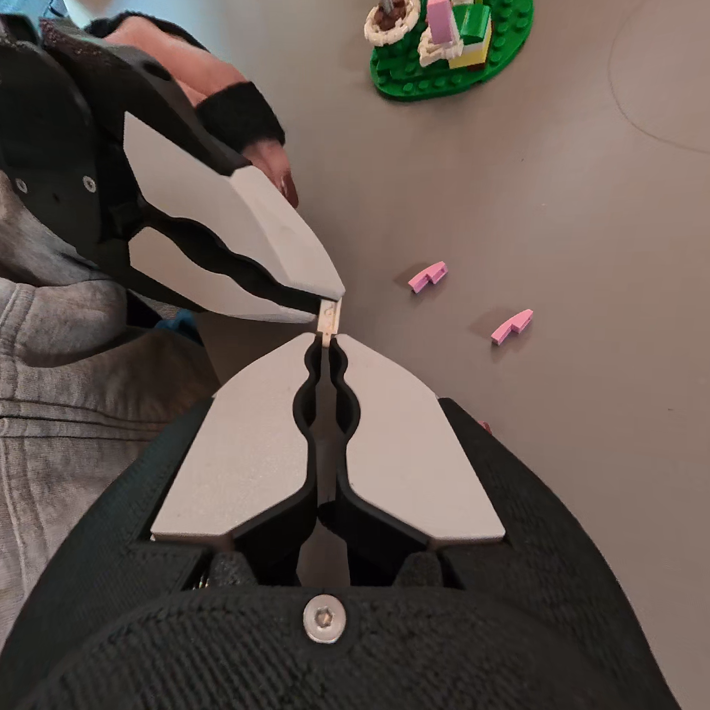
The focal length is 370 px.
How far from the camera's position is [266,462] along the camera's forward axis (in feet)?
0.25

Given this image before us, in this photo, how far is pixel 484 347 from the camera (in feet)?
0.51

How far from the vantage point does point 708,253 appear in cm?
13.7

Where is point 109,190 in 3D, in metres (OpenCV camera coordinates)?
(-0.097, -0.064, 0.139)

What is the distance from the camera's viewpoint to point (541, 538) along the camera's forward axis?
66 millimetres

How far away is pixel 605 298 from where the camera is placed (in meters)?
0.14

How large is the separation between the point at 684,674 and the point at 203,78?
255 millimetres

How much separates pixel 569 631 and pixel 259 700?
43 mm

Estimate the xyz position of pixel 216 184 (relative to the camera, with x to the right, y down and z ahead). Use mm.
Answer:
(-47, -56, 121)

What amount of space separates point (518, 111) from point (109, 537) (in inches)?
8.46

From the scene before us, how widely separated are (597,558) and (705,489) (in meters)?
0.09

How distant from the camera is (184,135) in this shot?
11.5 cm

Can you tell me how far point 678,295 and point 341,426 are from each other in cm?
12.5

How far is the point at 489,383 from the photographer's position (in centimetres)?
15.2

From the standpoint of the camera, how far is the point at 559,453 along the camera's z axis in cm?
13.8

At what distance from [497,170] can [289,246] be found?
10.5 cm

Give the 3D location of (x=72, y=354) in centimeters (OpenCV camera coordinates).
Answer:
(-16.4, 0.0, 20.2)

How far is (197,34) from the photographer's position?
0.29 m
